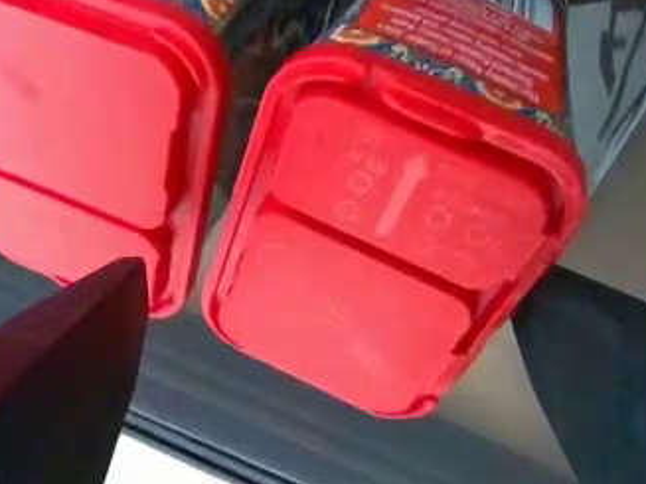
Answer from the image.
**Question:** Assuming the red spice box located at (135, 18) stays put, should the red spice tin located at (403, 218) be carried down or up in the picture to reach it?
**Answer:** Up.

**Question:** Someone wants to drag the red spice tin located at (403, 218) to the red spice box located at (135, 18). Do they drag it right or left in the picture?
**Answer:** Left.

